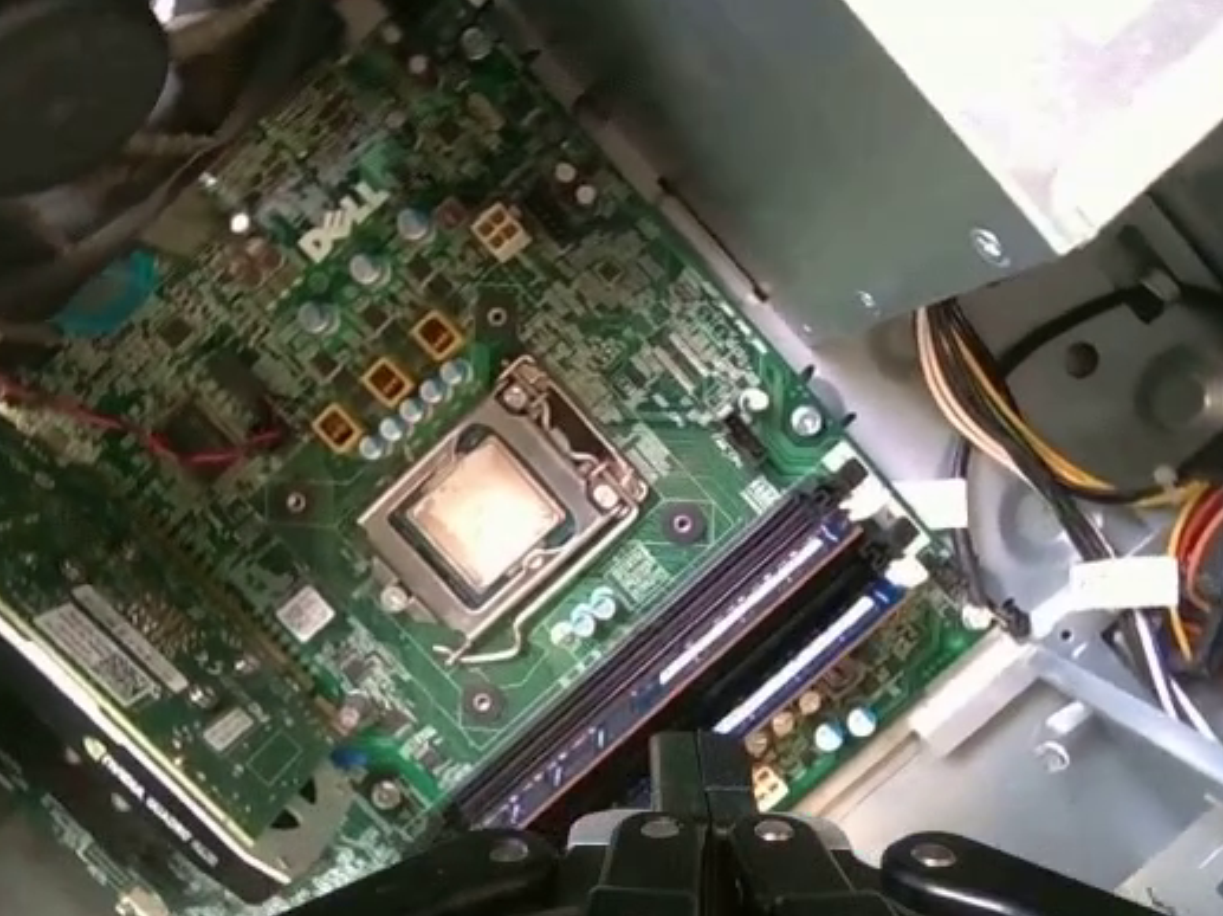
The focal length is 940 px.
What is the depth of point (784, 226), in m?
0.196
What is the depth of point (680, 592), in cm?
25.7
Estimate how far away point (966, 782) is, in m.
0.283
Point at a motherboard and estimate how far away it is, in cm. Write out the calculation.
Location: (415, 436)
Endpoints: (71, 845), (713, 285)
Size in the image = sqrt((713 - 71)^2 + (845 - 285)^2) = 852 px
Actual size ≈ 24.2 cm
Distance = focal length * actual size / size in the image = 940 * 24.2 / 852 = 26.7 cm
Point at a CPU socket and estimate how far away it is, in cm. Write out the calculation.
Location: (523, 491)
Endpoints: (422, 601), (593, 427)
Size in the image = sqrt((593 - 422)^2 + (601 - 427)^2) = 244 px
Actual size ≈ 6.6 cm
Distance = focal length * actual size / size in the image = 940 * 6.6 / 244 = 25.4 cm
